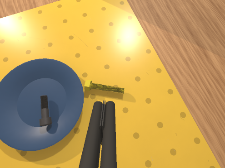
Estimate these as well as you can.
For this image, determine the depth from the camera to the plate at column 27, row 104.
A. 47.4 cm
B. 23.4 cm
B

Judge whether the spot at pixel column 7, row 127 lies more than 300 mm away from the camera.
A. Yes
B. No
B

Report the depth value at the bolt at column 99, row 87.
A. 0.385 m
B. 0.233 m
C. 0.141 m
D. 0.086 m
B

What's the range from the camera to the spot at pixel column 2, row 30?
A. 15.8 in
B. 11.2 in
B

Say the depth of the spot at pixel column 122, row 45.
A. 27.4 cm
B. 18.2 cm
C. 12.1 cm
A

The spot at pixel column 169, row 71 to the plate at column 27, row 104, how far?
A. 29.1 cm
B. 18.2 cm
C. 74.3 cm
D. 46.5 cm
A

